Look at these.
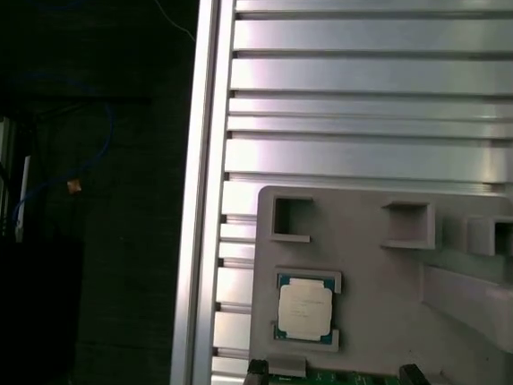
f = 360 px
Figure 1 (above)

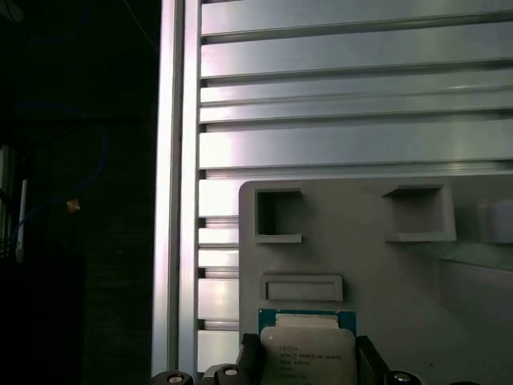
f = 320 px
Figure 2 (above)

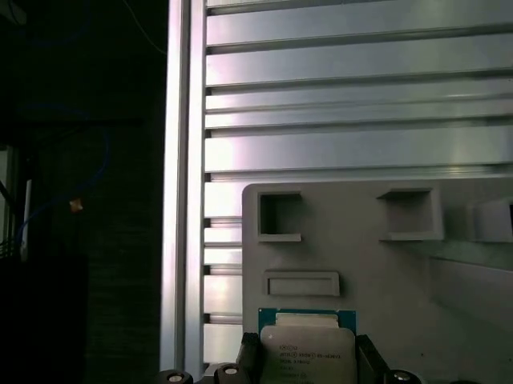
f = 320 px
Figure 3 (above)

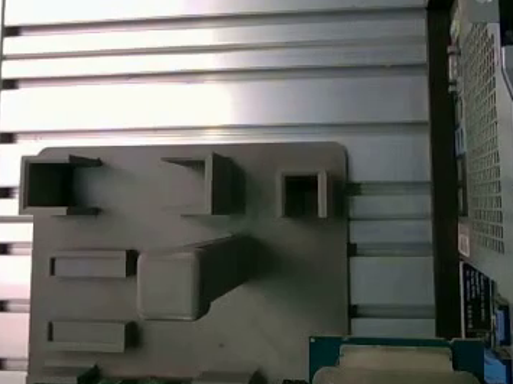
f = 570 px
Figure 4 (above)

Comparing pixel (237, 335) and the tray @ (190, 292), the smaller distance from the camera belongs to the tray @ (190, 292).
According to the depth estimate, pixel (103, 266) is 15.5 inches from the camera.
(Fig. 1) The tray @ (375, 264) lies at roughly 11.8 inches from the camera.
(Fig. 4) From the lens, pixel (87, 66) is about 16.5 inches away.
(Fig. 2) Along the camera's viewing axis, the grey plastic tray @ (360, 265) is 9.1 inches out.
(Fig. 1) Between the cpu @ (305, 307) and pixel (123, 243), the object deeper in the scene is pixel (123, 243).
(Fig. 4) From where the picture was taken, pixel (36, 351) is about 16.2 inches away.
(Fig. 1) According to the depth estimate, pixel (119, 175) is 49.3 inches from the camera.
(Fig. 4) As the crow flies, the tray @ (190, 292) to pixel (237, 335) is 5.8 inches.
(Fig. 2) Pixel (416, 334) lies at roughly 8.7 inches from the camera.
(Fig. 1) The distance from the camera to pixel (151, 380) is 45.1 inches.
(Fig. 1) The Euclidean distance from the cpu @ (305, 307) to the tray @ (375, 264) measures 2.8 inches.
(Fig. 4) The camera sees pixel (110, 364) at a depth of 15.8 inches.
